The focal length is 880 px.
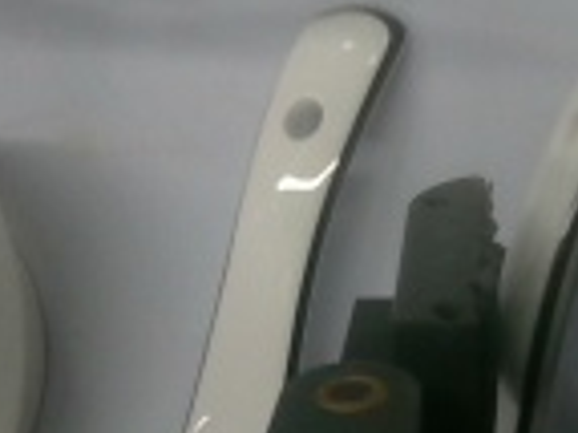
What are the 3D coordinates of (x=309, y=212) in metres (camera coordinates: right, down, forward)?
(0.003, -0.001, 0.129)

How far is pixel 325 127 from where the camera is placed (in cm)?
13.1

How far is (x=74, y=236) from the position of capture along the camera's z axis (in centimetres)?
16.6

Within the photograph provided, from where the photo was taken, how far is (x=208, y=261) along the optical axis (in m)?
0.149

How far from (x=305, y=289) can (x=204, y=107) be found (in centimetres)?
4.1

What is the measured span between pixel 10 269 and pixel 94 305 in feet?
0.069

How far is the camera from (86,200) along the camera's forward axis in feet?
0.541

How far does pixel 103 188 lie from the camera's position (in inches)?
6.43

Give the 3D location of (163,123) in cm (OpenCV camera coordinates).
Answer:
(-2.0, -1.6, 15.7)

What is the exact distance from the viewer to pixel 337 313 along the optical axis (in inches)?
5.28

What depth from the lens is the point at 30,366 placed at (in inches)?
6.01

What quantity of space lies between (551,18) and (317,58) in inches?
1.41

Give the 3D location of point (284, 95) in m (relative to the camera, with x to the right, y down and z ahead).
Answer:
(0.000, -0.018, 0.135)

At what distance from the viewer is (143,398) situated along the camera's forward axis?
6.05 inches

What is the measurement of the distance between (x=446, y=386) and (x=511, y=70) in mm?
64

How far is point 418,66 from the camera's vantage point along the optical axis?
131 mm

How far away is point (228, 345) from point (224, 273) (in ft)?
0.035

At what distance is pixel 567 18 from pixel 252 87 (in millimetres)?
54
